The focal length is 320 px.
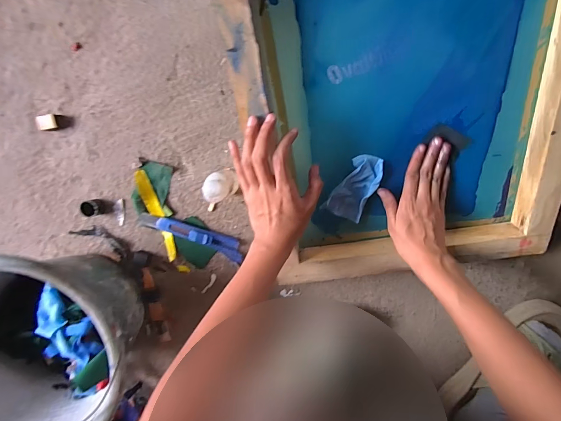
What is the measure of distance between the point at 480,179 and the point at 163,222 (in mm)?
451

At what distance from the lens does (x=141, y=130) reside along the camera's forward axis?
48.1 cm

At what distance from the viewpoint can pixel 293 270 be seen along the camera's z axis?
17.82 inches

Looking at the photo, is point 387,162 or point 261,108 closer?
point 261,108

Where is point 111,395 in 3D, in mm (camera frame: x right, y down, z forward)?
(-187, 208, 381)

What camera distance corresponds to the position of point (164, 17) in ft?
1.496

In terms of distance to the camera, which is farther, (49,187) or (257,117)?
(49,187)

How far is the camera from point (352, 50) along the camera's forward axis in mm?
347

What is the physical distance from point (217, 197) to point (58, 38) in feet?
1.067

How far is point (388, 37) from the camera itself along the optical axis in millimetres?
341

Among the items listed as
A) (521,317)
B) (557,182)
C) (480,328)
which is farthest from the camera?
(521,317)

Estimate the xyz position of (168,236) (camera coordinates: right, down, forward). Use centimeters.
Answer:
(-16.4, 3.8, 50.1)

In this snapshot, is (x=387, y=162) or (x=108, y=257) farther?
(x=108, y=257)

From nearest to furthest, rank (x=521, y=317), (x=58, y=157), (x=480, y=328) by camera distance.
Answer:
(x=480, y=328)
(x=521, y=317)
(x=58, y=157)

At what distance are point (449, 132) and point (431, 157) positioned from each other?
0.036 m

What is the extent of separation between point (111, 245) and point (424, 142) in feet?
1.550

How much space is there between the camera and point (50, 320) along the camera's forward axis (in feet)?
1.385

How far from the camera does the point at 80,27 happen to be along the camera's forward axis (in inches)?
18.71

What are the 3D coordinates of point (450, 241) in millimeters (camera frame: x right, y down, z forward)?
(233, 43, 419)

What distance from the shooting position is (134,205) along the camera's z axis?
19.52 inches

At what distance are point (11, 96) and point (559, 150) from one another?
2.365ft

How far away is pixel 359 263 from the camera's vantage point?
43.9 centimetres

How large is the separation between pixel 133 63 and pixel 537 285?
677 mm
